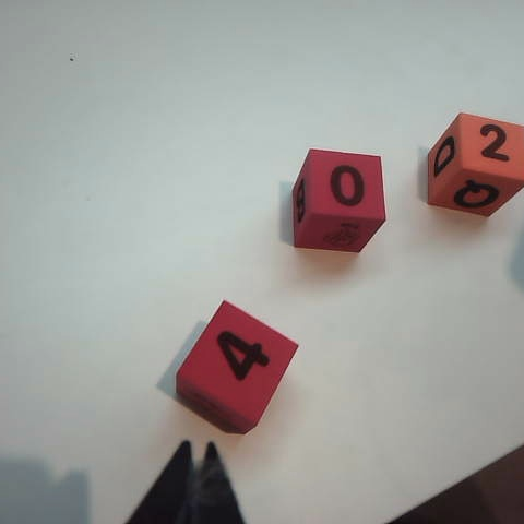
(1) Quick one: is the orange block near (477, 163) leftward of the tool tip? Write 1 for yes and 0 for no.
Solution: 0
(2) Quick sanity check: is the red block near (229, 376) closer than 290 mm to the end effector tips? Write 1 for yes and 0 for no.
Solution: 1
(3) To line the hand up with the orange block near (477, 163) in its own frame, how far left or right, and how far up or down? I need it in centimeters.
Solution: You'd move 17.0 cm right and 2.9 cm down.
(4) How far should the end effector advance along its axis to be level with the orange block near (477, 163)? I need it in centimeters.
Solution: Roughly 27.7 cm ahead of the tips.
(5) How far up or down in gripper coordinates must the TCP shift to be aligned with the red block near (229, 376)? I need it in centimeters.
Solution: Move the gripper 10.3 cm down.
